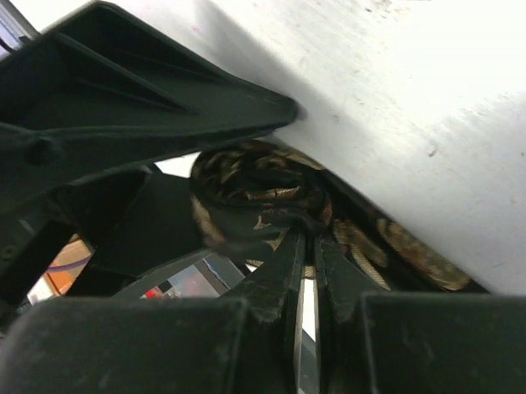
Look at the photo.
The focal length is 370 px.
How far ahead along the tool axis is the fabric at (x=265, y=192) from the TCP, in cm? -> About 1.2 centimeters.
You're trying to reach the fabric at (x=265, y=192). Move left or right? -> Left.
